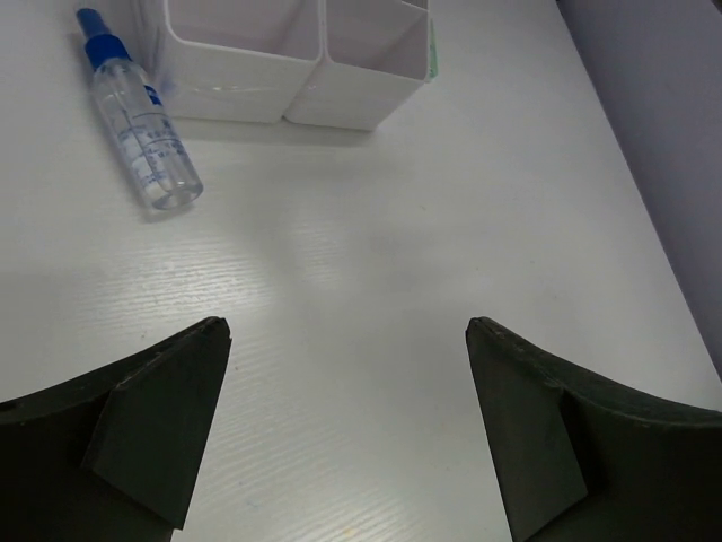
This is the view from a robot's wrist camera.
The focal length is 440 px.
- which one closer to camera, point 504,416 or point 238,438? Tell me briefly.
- Point 504,416 is in front.
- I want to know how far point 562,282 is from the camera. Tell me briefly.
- That's 18.2 inches.
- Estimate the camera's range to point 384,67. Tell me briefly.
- Close to 14.0 inches.
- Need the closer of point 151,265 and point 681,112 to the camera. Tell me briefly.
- Closer: point 151,265
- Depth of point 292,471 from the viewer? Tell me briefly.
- I'd say 10.4 inches.
